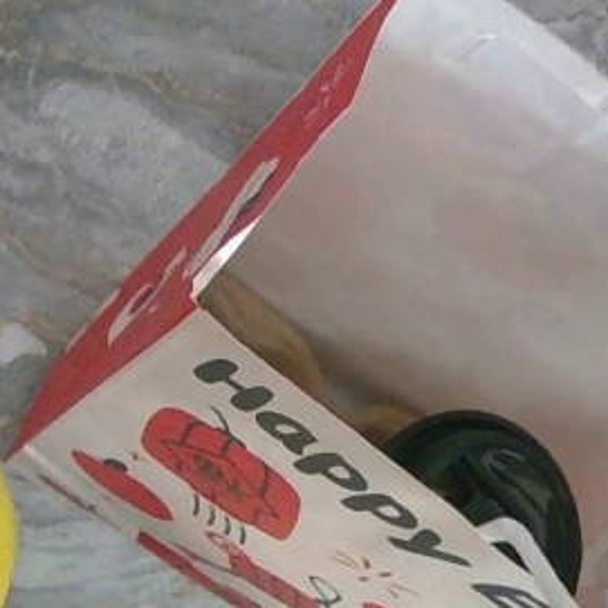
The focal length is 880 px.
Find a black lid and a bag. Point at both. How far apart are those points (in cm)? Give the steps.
Black lid: pixel (476, 458), depth ≈ 31.2 cm
Bag: pixel (481, 245), depth ≈ 30.3 cm
Gap across the image ≈ 7.6 cm
Depth gap = 31.2 - 30.3 = 0.9 cm
Total distance = √(gap across the image² + depth gap²) = √(7.6² + 0.9²) = 7.7 cm
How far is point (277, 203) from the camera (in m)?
0.327
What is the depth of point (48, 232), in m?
0.403
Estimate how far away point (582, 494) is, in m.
0.372
